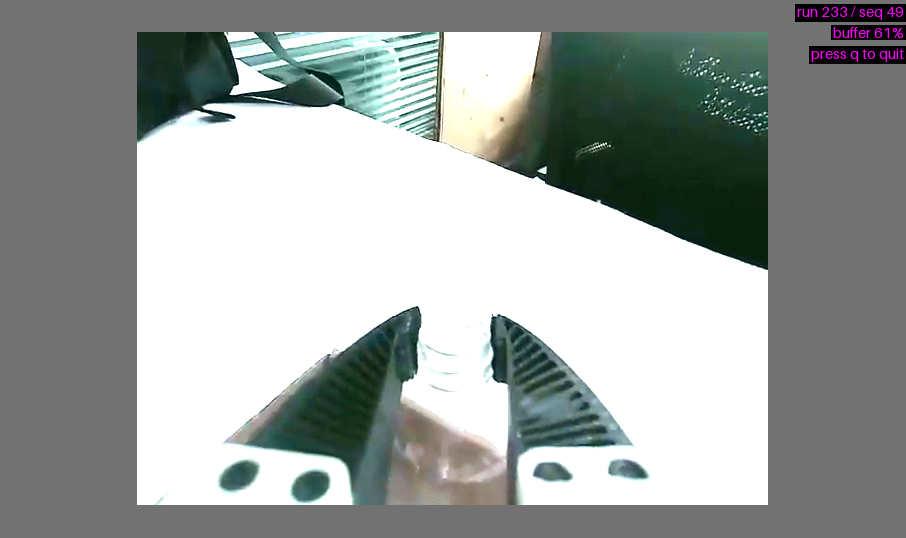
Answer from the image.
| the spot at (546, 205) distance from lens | 376 mm |
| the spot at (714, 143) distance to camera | 387 mm |
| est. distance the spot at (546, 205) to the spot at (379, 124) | 210 mm |
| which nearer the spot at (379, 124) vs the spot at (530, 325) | The spot at (530, 325) |
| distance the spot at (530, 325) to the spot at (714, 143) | 255 mm |
